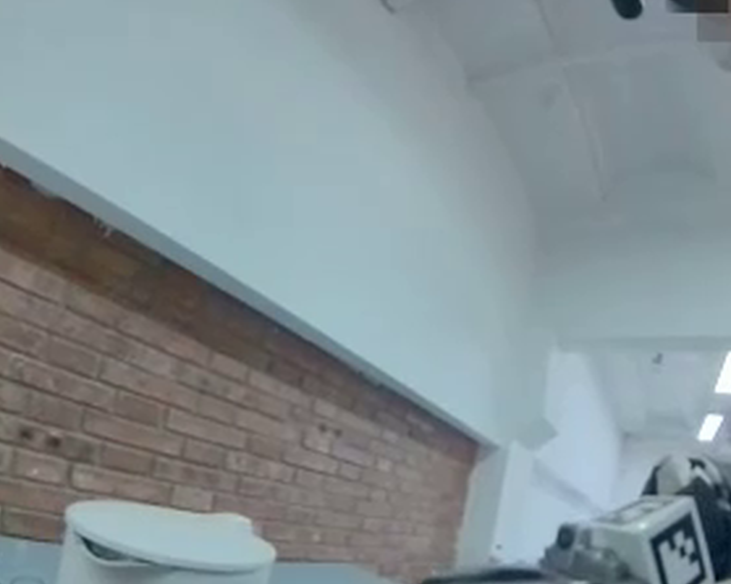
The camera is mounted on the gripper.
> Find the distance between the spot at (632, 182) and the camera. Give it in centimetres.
240 centimetres
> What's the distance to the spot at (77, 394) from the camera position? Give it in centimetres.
74 centimetres
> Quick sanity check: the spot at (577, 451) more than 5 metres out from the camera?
no
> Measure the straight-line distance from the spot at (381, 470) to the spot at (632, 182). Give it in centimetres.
247 centimetres
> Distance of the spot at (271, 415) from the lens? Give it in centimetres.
108 centimetres
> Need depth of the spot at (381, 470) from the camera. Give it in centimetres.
137 centimetres
